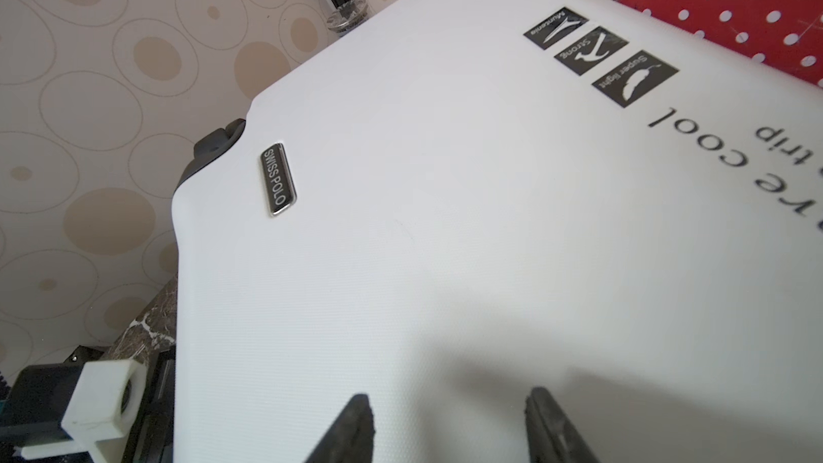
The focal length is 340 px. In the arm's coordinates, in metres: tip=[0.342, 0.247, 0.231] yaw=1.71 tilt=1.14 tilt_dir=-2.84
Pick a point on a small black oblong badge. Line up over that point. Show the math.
Small black oblong badge: pixel (277, 179)
Going straight down, the gripper lands at: (474, 422)
Error right in the image ≈ -0.112 m
Error up in the image ≈ 0.121 m
Image right, in the arm's axes = (cos(yaw), sin(yaw)) = (cos(1.71), sin(1.71)) = (-0.139, 0.990)
Image up, in the arm's axes = (-sin(yaw), cos(yaw)) = (-0.990, -0.139)
Move = error right * image right + error up * image up = -0.112 * (-0.139, 0.990) + 0.121 * (-0.990, -0.139) = (-0.104, -0.128) m
Goal = tip + move = (0.342, 0.247) + (-0.104, -0.128) = (0.238, 0.119) m
Length of the move = sqrt((-0.104)^2 + (-0.128)^2) = 0.165 m
Lined up to begin with (within 0.02 m)? 0.165 >= 0.02, so no
